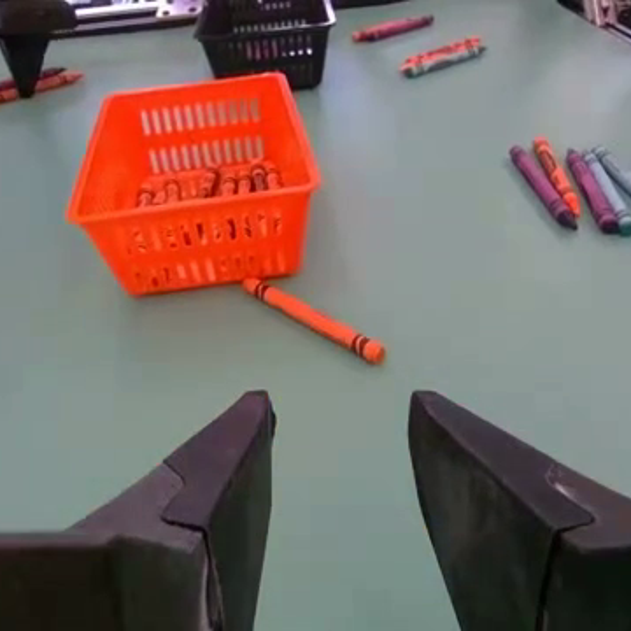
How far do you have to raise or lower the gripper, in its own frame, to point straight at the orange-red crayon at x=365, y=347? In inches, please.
down 2.3
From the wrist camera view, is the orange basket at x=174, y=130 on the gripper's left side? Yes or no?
yes
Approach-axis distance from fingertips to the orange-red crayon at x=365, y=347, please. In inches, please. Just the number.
6.9
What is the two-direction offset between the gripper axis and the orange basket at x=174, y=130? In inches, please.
left 3.5; up 1.8
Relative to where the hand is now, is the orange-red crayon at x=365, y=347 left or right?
right
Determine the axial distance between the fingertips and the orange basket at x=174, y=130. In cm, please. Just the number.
32.0
